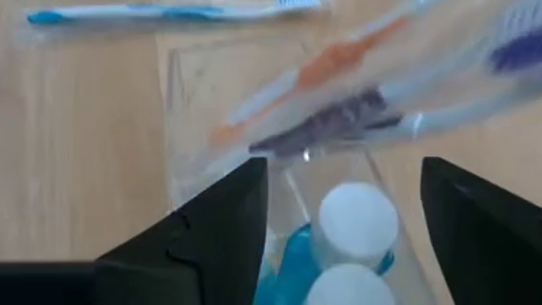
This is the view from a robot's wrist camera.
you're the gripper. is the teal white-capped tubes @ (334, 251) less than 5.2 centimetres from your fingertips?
yes
